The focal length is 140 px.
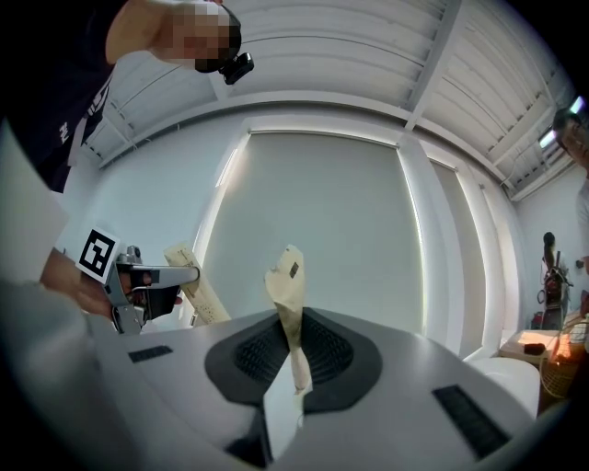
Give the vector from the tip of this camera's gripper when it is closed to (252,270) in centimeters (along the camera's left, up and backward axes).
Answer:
(26.9, -14.9, -69.8)

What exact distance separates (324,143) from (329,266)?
112.0 centimetres

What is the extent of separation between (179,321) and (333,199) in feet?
4.155

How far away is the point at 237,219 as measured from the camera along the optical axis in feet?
2.983

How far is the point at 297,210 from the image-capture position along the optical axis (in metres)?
0.937

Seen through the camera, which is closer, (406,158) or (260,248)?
(260,248)

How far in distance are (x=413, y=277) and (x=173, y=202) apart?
1.846 m

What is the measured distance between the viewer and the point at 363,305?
0.748 meters

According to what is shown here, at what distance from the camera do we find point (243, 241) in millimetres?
861

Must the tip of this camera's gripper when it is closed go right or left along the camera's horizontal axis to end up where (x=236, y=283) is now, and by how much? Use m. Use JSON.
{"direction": "left", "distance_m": 0.363}

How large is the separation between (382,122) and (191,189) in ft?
6.102

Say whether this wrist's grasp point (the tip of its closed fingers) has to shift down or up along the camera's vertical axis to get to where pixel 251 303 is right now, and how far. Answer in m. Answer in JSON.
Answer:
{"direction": "down", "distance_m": 0.331}

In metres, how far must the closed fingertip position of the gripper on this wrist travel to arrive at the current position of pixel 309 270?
0.725

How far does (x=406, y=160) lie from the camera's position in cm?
106.9

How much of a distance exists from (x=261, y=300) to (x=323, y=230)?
576 millimetres

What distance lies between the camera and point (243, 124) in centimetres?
108.0

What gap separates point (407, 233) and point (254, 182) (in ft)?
4.056

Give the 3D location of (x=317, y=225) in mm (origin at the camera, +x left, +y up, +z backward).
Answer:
(-124, 78, -903)

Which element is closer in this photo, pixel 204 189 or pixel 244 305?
pixel 244 305

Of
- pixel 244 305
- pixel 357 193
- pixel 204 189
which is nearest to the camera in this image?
pixel 244 305

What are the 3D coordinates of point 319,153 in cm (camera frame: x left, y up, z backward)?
(-19.2, 75.4, -111.7)

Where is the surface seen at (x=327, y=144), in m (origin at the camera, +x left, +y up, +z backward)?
(-0.274, 0.879, -1.157)

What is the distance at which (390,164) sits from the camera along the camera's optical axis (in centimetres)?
110.9

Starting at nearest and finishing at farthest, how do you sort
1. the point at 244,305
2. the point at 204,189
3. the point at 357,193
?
the point at 244,305, the point at 204,189, the point at 357,193

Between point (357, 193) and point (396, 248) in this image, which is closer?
point (396, 248)

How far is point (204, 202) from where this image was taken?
81.2 cm

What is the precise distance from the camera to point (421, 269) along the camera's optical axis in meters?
0.811
